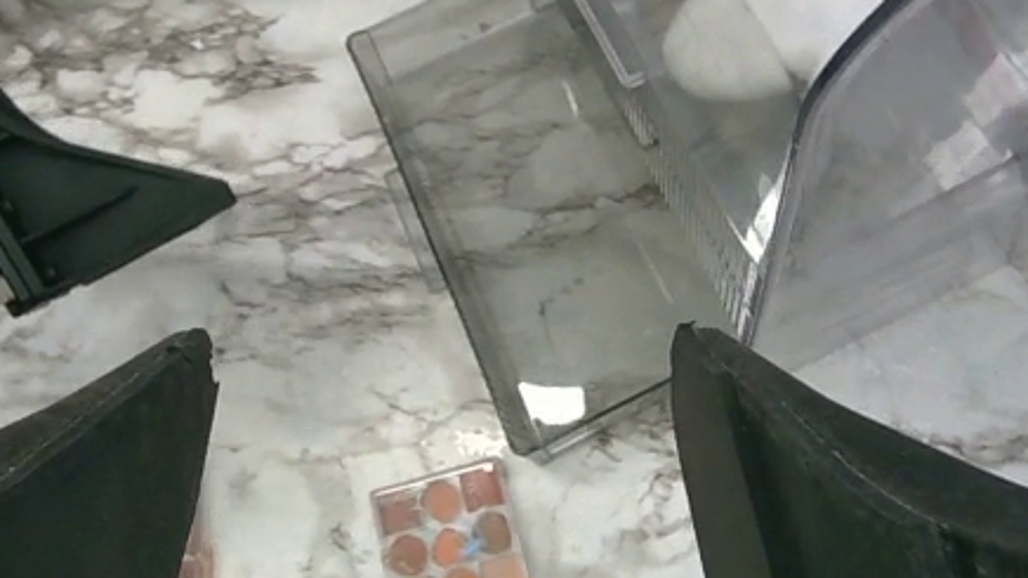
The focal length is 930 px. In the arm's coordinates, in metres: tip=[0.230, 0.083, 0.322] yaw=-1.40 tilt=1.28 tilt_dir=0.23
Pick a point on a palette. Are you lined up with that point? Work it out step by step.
Palette: pixel (451, 546)
Spot straight below the gripper: (612, 526)
Gap right in the picture ~ -0.075 m
Gap up in the picture ~ -0.007 m
Picture right, in the arm's axes = (cos(yaw), sin(yaw)) = (cos(-1.40), sin(-1.40)) = (0.170, -0.985)
Picture up, in the arm's axes = (-sin(yaw), cos(yaw)) = (0.985, 0.170)
Move = gap right * picture right + gap up * picture up = -0.075 * (0.170, -0.985) + (-0.007) * (0.985, 0.170) = (-0.020, 0.073) m
Target = tip + move = (0.230, 0.083) + (-0.020, 0.073) = (0.210, 0.156) m
Length of the move = sqrt((-0.020)**2 + 0.073**2) = 0.076 m
Lined up (within 0.02 m)? 0.076 >= 0.02, so no
